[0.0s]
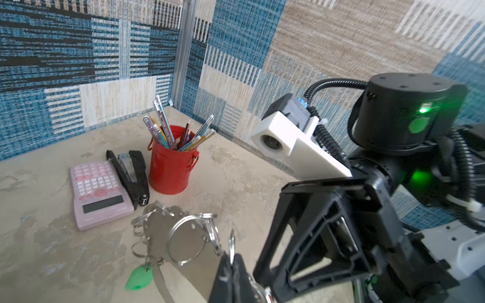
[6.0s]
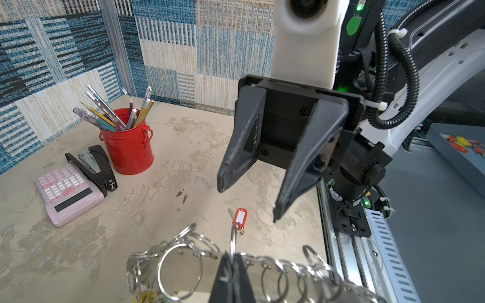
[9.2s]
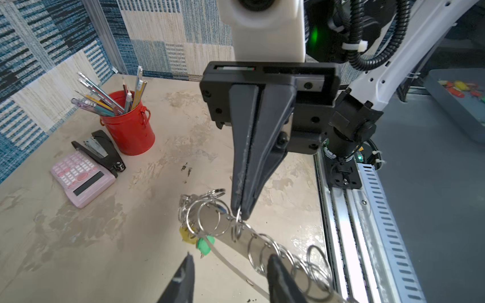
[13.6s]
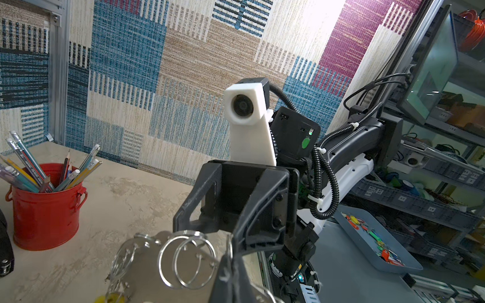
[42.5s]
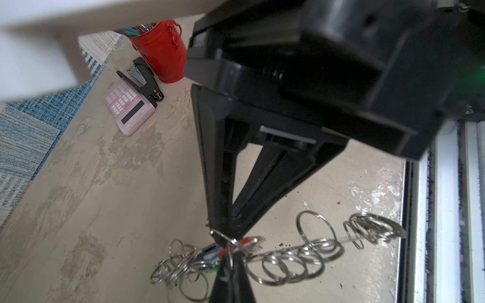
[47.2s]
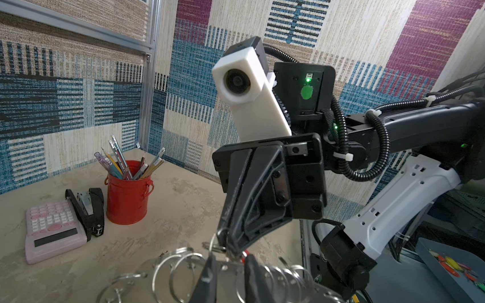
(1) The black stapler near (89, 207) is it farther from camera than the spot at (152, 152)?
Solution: No
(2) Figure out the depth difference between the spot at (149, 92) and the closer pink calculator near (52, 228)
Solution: 41.9 cm
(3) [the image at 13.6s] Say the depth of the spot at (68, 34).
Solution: 54.8 cm
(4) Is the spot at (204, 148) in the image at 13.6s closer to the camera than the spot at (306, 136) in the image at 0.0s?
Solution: No
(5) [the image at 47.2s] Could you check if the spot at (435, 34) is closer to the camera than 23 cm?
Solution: No
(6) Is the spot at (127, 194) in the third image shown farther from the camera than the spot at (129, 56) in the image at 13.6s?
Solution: No
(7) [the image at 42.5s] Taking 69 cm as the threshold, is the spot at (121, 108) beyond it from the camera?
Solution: No
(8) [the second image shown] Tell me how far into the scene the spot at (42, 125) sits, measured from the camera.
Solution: 48.3 cm
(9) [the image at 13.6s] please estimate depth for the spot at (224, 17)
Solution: 56.8 cm
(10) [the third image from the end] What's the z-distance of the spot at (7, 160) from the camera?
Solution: 28.0 cm
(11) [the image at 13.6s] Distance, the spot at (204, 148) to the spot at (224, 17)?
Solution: 39.2 cm
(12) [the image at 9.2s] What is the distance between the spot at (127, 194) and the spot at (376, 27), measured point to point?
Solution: 47.8 cm
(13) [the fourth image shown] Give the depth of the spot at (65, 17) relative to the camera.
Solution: 52.7 cm
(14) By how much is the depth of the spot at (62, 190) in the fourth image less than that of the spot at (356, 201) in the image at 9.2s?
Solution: 11.6 cm
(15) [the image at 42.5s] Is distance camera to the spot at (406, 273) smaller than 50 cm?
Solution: Yes
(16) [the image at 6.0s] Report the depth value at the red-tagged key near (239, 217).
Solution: 38.8 cm
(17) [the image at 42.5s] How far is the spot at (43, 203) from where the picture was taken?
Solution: 38.7 cm
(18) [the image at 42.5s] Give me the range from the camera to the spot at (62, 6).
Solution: 3.8 cm
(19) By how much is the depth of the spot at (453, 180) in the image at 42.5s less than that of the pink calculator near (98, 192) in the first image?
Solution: 8.2 cm
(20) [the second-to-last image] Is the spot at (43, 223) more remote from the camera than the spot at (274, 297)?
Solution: Yes
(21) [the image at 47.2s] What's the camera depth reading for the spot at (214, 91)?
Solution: 71.1 cm
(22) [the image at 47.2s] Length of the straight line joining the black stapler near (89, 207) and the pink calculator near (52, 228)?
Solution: 7.3 cm
